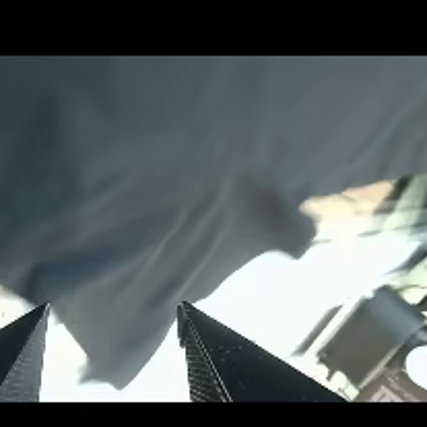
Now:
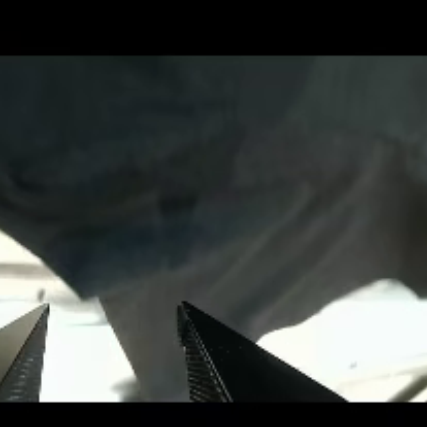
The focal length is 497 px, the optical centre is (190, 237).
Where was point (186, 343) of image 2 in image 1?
on the gripper
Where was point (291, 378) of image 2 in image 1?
on the gripper
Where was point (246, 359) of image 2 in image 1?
on the gripper
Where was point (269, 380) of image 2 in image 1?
on the gripper
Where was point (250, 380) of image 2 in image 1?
on the gripper
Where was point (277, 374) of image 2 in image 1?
on the gripper
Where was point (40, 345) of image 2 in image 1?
on the gripper
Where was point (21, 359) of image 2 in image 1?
on the gripper
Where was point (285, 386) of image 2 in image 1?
on the gripper
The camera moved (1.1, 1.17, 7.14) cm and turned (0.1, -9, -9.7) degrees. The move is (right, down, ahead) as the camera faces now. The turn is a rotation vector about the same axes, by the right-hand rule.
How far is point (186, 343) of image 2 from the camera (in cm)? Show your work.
Match in image 1: it moves with the camera, so can't triangulate
Depth ≈ 15.3 cm
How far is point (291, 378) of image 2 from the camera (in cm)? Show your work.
Match in image 1: it moves with the camera, so can't triangulate
Depth ≈ 10.9 cm
